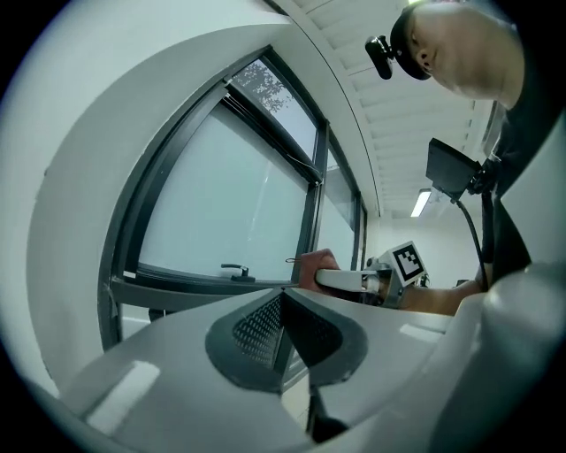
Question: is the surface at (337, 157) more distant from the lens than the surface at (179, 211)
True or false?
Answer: true

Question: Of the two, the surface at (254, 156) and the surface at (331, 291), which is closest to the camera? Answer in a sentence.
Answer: The nearer one is the surface at (331, 291).

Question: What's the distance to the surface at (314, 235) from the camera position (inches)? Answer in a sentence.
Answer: It's about 35.6 inches away.

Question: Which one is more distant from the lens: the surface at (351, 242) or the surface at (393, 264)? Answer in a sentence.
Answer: The surface at (351, 242) is the farther one.

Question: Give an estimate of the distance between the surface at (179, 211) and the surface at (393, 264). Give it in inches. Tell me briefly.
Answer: Best guess: 23.2 inches.

